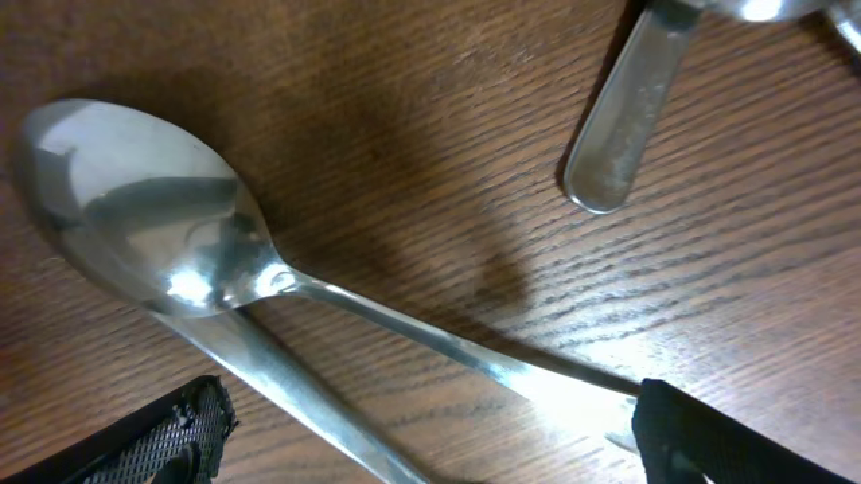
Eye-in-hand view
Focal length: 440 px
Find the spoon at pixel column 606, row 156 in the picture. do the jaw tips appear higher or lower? lower
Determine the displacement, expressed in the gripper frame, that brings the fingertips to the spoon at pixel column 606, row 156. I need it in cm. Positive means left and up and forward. [-4.6, +4.4, +4.0]
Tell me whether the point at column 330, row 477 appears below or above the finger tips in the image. below
